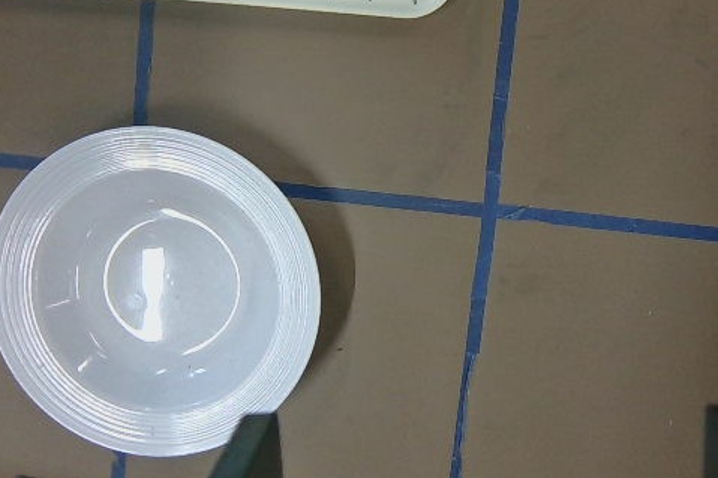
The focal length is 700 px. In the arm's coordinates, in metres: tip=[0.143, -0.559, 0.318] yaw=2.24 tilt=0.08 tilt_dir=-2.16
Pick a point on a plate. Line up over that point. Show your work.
Plate: pixel (153, 286)
Where the gripper would land: (466, 238)
Gap right in the image ~ -0.219 m
Gap up in the image ~ -0.028 m
Image right, in the arm's axes = (cos(yaw), sin(yaw)) = (cos(2.24), sin(2.24)) = (-0.620, 0.784)
Image up, in the arm's axes = (-sin(yaw), cos(yaw)) = (-0.784, -0.620)
Move = gap right * image right + gap up * image up = -0.219 * (-0.620, 0.784) + (-0.028) * (-0.784, -0.620) = (0.158, -0.154) m
Target = tip + move = (0.143, -0.559) + (0.158, -0.154) = (0.301, -0.713) m
Distance to move = sqrt(0.158**2 + (-0.154)**2) = 0.221 m
Lined up to begin with (within 0.02 m)? 0.221 >= 0.02, so no
